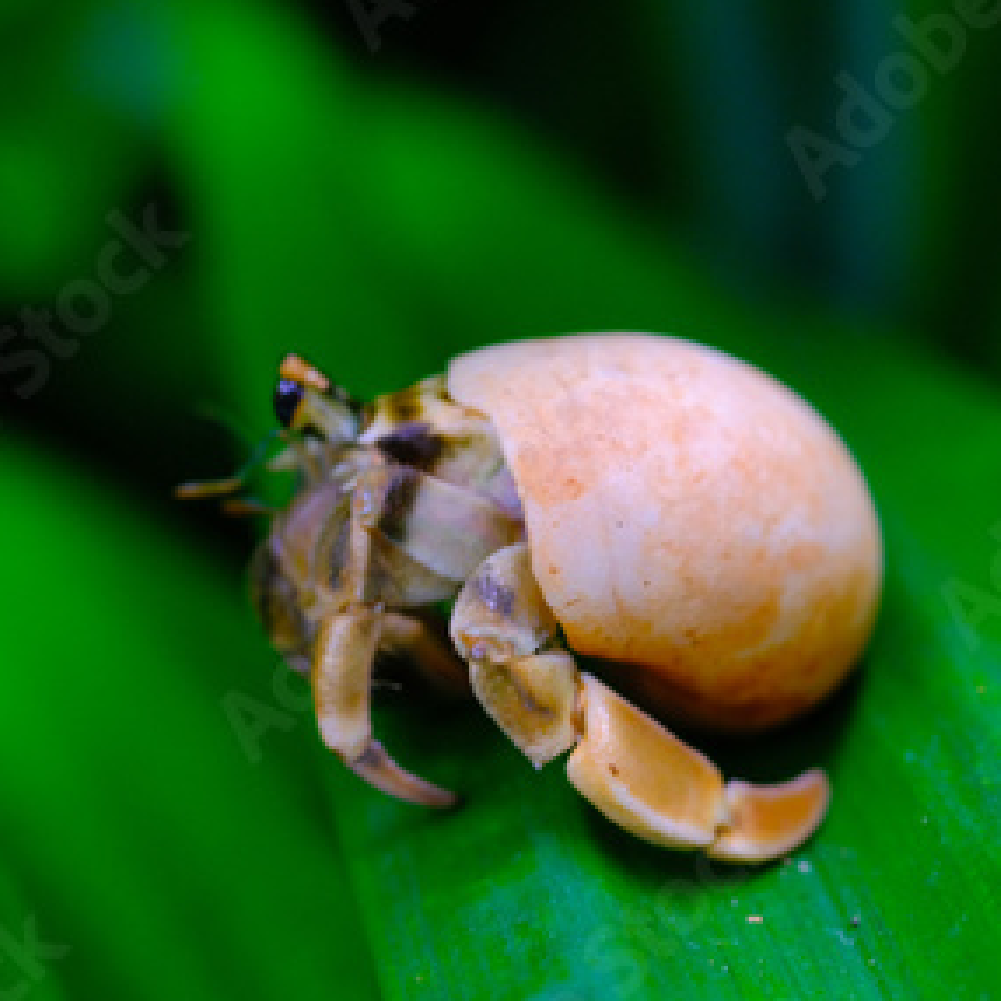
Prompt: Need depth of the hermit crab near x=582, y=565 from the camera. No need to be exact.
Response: 10cm

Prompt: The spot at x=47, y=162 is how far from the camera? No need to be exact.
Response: 13cm

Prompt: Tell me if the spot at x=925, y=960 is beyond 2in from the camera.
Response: yes

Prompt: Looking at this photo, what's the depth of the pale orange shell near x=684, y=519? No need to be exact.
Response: 10cm

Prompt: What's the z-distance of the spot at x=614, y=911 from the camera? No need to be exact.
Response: 10cm

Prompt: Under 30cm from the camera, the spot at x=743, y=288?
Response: yes

